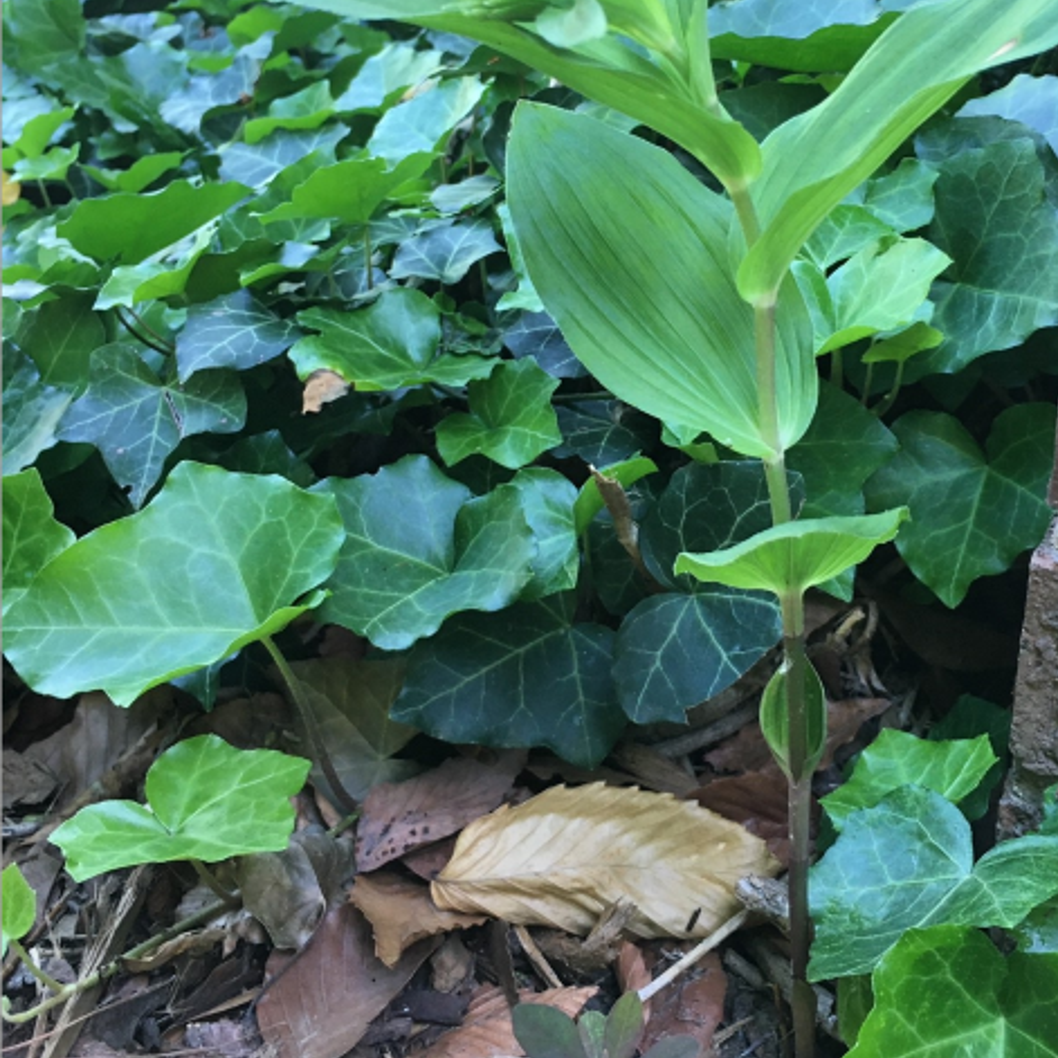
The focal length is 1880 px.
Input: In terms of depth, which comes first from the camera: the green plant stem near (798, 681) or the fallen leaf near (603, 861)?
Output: Looks like the green plant stem.
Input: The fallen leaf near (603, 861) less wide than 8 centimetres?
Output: yes
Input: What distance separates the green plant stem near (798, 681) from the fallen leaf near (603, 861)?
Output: roughly 10.9 centimetres
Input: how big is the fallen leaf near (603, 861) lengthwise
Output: around 8.4 centimetres
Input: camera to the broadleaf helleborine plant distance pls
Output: 39.4 centimetres, roughly.
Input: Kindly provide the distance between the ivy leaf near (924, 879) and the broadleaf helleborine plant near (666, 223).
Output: 16.2 centimetres or so.
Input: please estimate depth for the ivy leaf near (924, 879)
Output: Estimated at 42.8 centimetres.
